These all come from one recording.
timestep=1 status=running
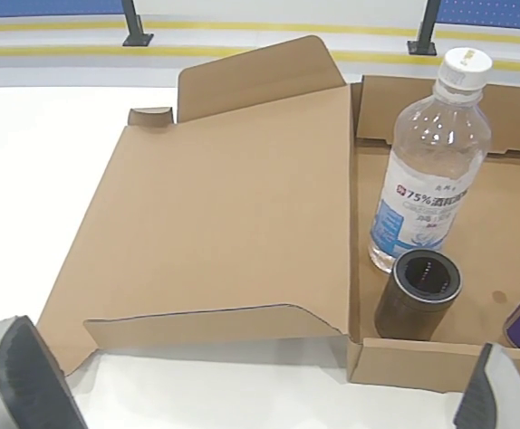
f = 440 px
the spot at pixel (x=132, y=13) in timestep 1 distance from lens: 2.51 metres
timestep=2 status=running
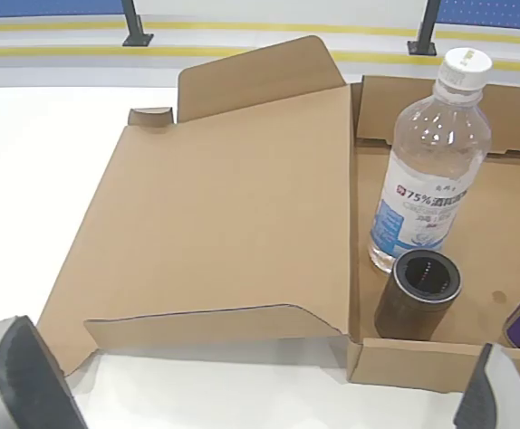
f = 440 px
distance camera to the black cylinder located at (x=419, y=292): 0.30 metres
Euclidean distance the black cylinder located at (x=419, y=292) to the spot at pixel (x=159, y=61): 2.36 metres
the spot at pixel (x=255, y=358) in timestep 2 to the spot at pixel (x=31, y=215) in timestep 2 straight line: 0.30 metres
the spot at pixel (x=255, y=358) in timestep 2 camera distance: 0.35 metres
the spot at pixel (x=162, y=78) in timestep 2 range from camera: 2.31 metres
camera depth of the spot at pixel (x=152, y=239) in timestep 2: 0.41 metres
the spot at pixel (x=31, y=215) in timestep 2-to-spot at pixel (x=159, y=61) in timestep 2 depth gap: 1.96 metres
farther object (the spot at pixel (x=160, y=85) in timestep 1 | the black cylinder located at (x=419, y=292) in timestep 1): the spot at pixel (x=160, y=85) in timestep 1
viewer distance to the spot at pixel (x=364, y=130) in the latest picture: 0.52 metres
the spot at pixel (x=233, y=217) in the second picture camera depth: 0.40 metres
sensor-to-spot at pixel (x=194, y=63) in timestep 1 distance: 2.37 metres
